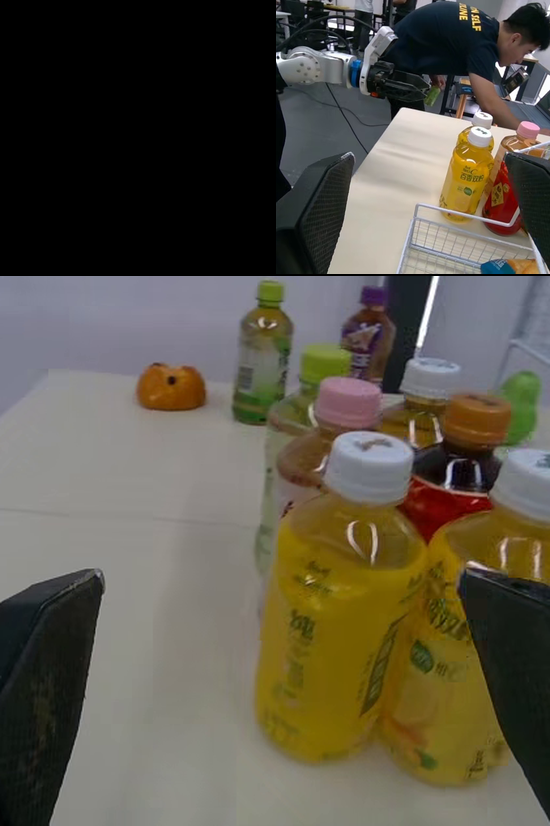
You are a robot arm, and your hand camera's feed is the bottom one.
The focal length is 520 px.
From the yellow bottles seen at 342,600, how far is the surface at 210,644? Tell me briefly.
The distance is about 13.4 cm.

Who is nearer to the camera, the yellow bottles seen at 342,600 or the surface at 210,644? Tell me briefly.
It's the yellow bottles seen at 342,600.

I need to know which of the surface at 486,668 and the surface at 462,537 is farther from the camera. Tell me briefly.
That would be the surface at 462,537.

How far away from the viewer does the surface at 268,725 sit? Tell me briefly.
25.1 cm or so.

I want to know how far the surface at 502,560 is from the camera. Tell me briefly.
19.1 cm or so.

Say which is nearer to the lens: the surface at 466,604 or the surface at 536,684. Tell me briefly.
the surface at 536,684

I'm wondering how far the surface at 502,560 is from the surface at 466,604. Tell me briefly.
roughly 9.8 cm

